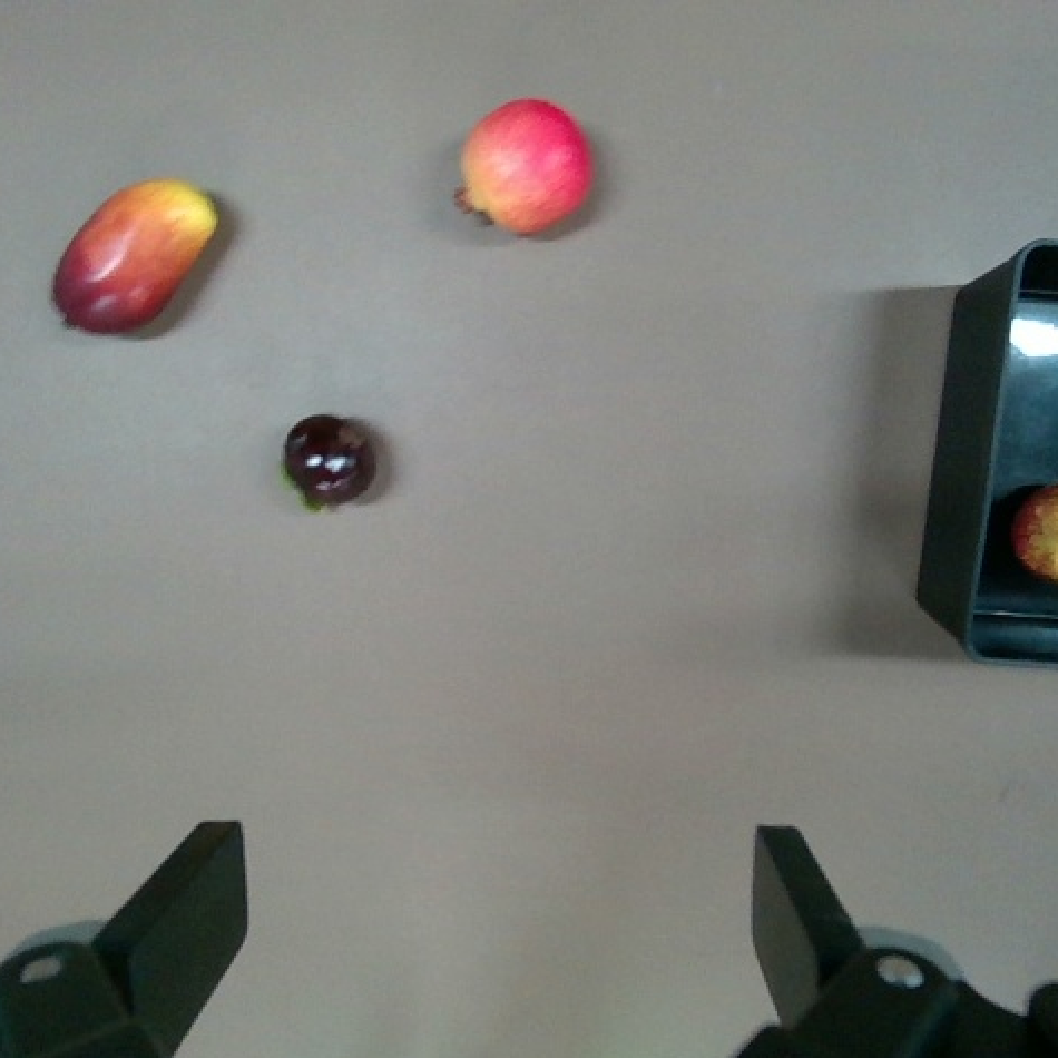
Query: Teleop here, how wide is the small dark fruit at (330, 462) so I can set the jaws? Answer in millimetres. Number only.
Result: 57
